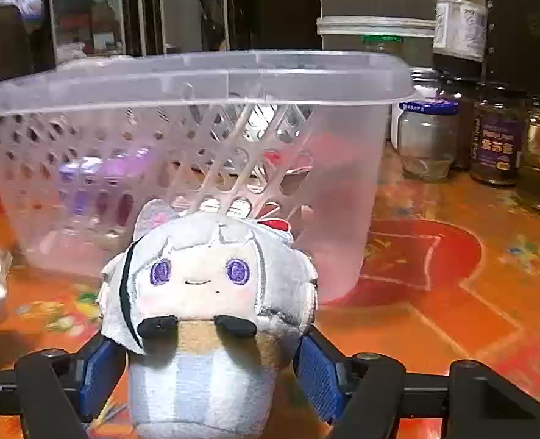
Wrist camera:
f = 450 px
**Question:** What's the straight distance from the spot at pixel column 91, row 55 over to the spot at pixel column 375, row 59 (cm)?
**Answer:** The distance is about 108 centimeters.

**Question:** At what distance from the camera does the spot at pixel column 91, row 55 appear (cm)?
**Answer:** About 117 centimeters from the camera.

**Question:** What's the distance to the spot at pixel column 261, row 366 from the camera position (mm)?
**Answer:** Somewhere near 116 millimeters.

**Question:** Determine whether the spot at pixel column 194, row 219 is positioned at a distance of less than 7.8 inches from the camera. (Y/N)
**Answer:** Y

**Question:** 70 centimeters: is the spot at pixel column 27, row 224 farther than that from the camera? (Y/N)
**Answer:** N

